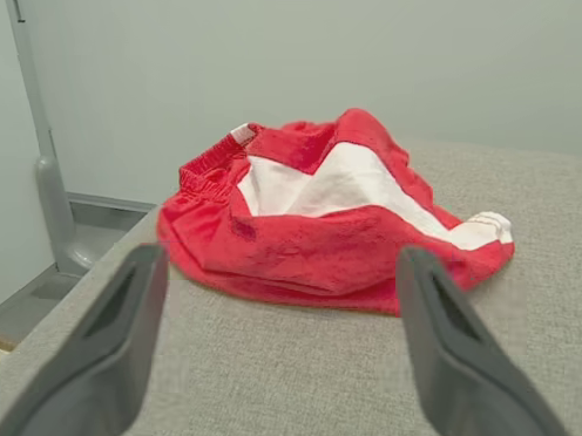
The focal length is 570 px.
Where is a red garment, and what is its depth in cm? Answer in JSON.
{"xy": [297, 209], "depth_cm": 31.8}
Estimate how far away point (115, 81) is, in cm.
94.4
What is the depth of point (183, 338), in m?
0.31
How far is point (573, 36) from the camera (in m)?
0.72
